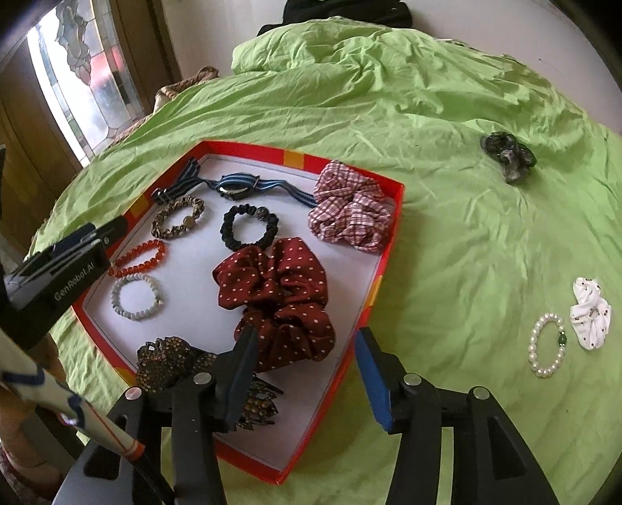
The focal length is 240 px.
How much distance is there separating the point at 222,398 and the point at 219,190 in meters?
0.23

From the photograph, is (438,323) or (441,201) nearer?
(438,323)

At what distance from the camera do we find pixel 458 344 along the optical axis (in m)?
0.16

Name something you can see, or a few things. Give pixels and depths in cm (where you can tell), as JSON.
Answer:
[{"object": "checked scrunchie", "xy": [350, 218], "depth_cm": 19.4}, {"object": "sheet", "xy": [448, 233], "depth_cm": 21.7}, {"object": "dark green scrunchie", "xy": [508, 154]}, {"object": "dark red dotted scrunchie", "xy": [279, 297], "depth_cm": 15.4}, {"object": "pearl bracelet", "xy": [547, 344]}, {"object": "white scrunchie", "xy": [590, 312]}]

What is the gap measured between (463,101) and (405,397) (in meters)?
0.48

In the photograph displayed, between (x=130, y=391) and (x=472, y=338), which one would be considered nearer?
(x=130, y=391)

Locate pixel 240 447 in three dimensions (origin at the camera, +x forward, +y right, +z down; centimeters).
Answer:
(11.8, -4.7, 12.9)

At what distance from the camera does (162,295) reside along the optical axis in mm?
185

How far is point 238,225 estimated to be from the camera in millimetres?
226

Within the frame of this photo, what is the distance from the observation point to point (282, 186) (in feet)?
0.79

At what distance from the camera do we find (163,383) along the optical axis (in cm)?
9.8

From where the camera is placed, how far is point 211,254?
0.21m

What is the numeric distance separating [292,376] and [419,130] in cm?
38.2

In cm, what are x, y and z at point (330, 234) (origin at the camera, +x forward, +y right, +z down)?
(20.0, 1.6, -1.5)

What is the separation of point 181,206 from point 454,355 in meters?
0.31

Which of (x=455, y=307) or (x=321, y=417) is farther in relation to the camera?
(x=455, y=307)

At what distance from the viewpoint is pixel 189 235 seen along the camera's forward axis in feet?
0.73

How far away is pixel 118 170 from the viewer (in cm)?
29.3
